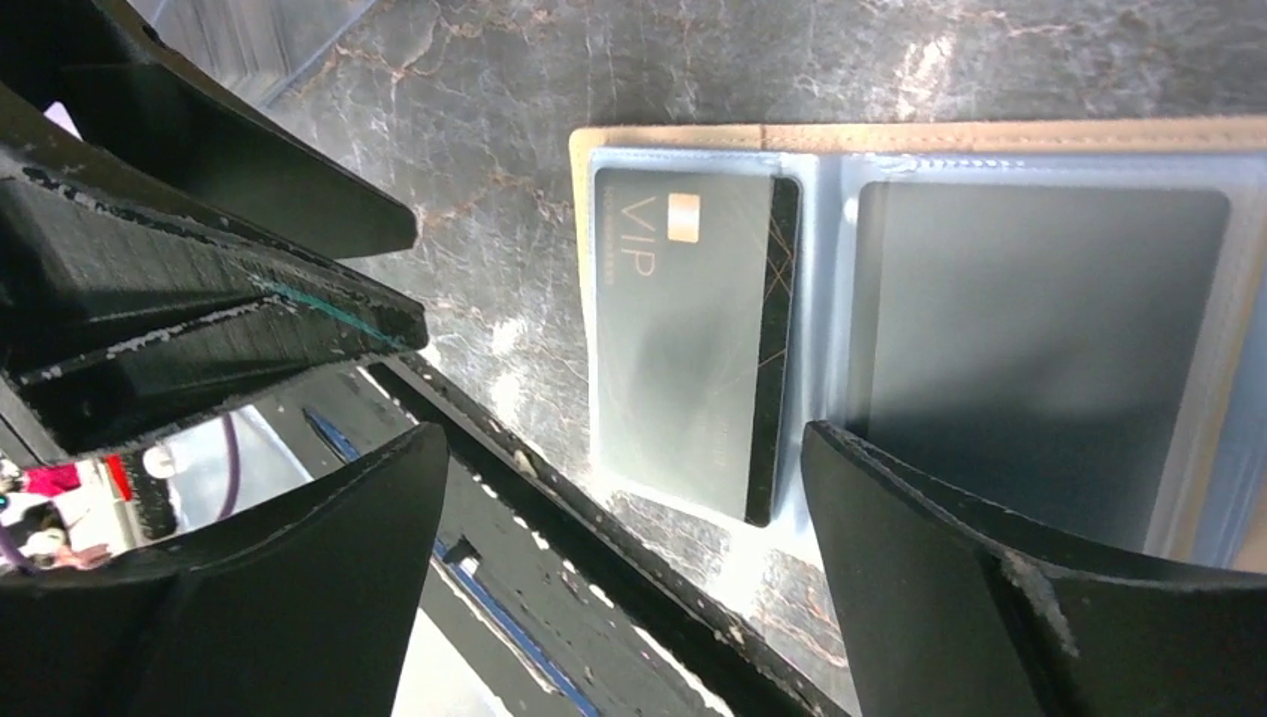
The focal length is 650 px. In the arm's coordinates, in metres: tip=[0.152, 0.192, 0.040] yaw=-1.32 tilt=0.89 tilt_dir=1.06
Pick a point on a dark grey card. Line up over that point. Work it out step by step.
Dark grey card: at (688, 344)
Spot straight below the gripper: (686, 406)
Offset right in the picture: about 0.000 m
Offset up in the picture: about 0.016 m
Picture right, in the arm's axes = (cos(yaw), sin(yaw)) = (cos(-1.32), sin(-1.32)) = (0.248, -0.969)
Picture up, in the arm's axes = (-sin(yaw), cos(yaw)) = (0.969, 0.248)
Move = offset right * picture right + offset up * picture up = 0.000 * (0.248, -0.969) + 0.016 * (0.969, 0.248) = (0.016, 0.004) m
Target = tip + move = (0.152, 0.192) + (0.016, 0.004) = (0.168, 0.196) m
Distance to move = sqrt(0.016^2 + 0.004^2) = 0.016 m
Already lined up (within 0.02 m)? 0.016 < 0.02, so yes
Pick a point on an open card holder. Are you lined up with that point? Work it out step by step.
Open card holder: at (673, 138)
Spot straight below the gripper: (686, 406)
Offset right in the picture: about -0.013 m
Offset up in the picture: about 0.065 m
Picture right, in the arm's axes = (cos(yaw), sin(yaw)) = (cos(-1.32), sin(-1.32)) = (0.248, -0.969)
Picture up, in the arm's axes = (-sin(yaw), cos(yaw)) = (0.969, 0.248)
Move = offset right * picture right + offset up * picture up = -0.013 * (0.248, -0.969) + 0.065 * (0.969, 0.248) = (0.060, 0.029) m
Target = tip + move = (0.152, 0.192) + (0.060, 0.029) = (0.212, 0.221) m
Distance to move = sqrt(0.060^2 + 0.029^2) = 0.067 m
Lined up (within 0.02 m)? 0.067 >= 0.02, so no
